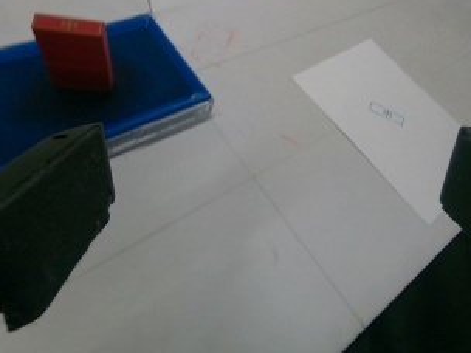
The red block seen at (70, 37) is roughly 3.4 centimetres across.
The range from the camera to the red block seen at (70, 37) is 16.6 centimetres.
